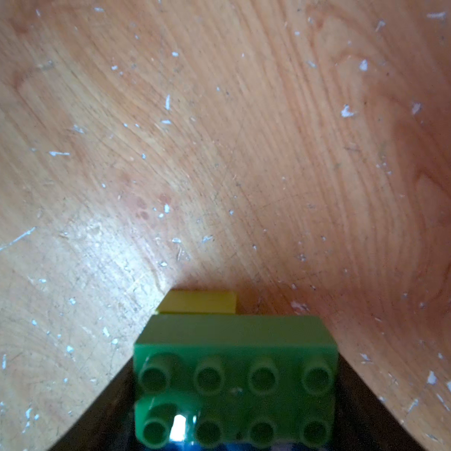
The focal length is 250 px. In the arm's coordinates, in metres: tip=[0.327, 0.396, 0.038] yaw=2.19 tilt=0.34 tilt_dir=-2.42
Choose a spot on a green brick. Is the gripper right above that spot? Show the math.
Green brick: at (234, 374)
Spot straight below the gripper: (238, 365)
Error right in the image: about 0.000 m
Error up in the image: about 0.011 m (measured parallel to the ground, though from here the point appears below the landing spot)
Image right, in the arm's axes = (cos(yaw), sin(yaw)) = (cos(2.19), sin(2.19)) = (-0.580, 0.814)
Image up, in the arm's axes = (-sin(yaw), cos(yaw)) = (-0.814, -0.580)
Move = error right * image right + error up * image up = 0.000 * (-0.580, 0.814) + 0.011 * (-0.814, -0.580) = (-0.009, -0.006) m
Target = tip + move = (0.327, 0.396) + (-0.009, -0.006) = (0.318, 0.390) m
Distance to move = sqrt((-0.009)^2 + (-0.006)^2) = 0.011 m
Lined up (within 0.02 m)? 0.011 < 0.02, so yes
